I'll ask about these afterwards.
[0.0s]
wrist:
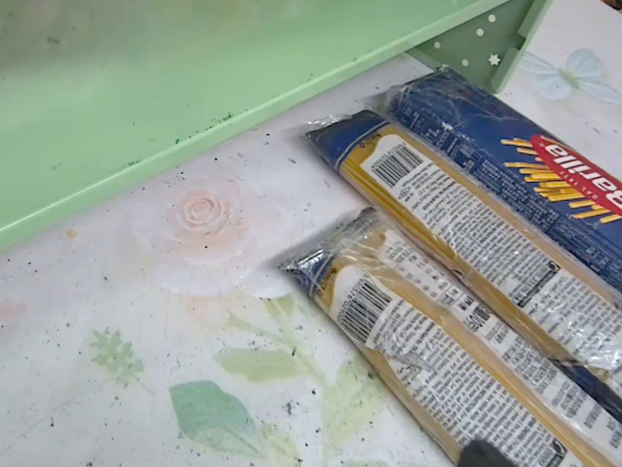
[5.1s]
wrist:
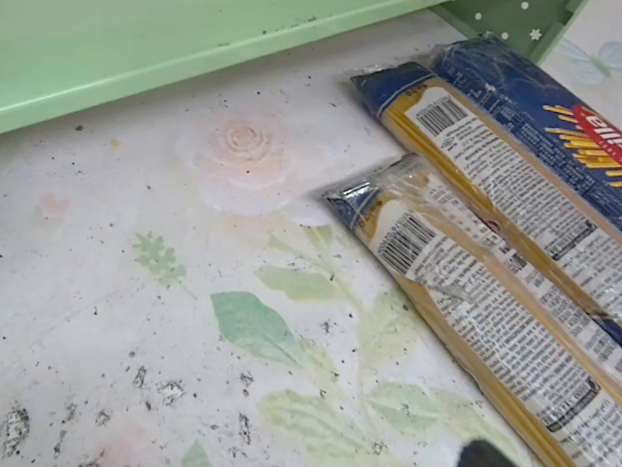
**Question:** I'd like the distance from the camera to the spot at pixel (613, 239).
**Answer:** About 380 mm.

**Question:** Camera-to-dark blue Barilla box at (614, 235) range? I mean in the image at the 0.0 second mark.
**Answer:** About 402 mm.

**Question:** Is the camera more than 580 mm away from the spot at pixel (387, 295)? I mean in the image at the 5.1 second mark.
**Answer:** No.

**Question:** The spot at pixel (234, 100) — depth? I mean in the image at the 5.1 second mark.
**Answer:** About 392 mm.

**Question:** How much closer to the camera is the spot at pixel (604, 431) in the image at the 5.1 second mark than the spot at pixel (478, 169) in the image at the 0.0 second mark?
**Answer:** 129 mm.

